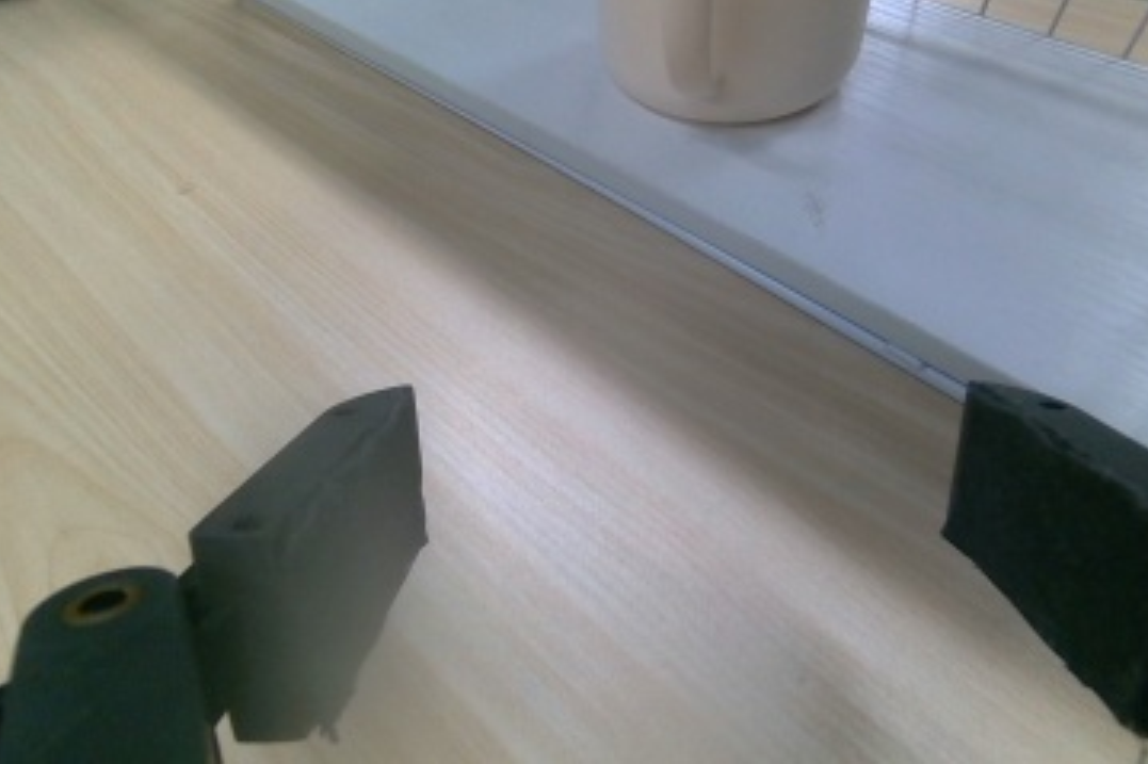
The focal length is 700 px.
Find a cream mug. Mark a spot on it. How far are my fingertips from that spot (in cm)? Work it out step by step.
Where the fingertips would meet: pixel (680, 420), depth ~ 11.2 cm
Cream mug: pixel (724, 59), depth ~ 19.1 cm
Ahead = object depth - fingertip depth = 19.1 - 11.2 = 7.9 cm
Right of the fingertips ~ 1.8 cm
Down from the fingertips ~ -9.5 cm
Distance = sqrt(ahead**2 + right**2 + down**2) = sqrt(7.9**2 + 1.8**2 + (-9.5)**2) = 12.5 cm
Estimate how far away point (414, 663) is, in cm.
13.7
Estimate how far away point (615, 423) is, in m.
0.17
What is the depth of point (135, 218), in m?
0.22
